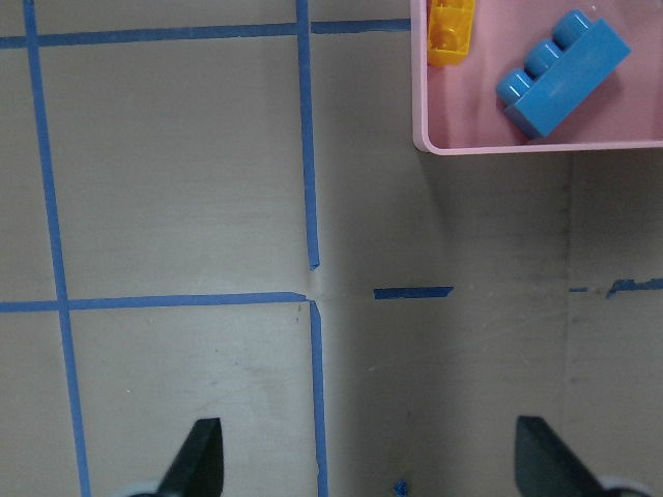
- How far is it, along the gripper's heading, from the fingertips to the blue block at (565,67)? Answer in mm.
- roughly 249mm
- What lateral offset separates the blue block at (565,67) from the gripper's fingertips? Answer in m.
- 0.171m right
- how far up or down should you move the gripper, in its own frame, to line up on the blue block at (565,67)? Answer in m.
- 0.178m up
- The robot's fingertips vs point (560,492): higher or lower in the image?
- higher
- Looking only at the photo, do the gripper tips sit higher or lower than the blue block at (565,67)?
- lower
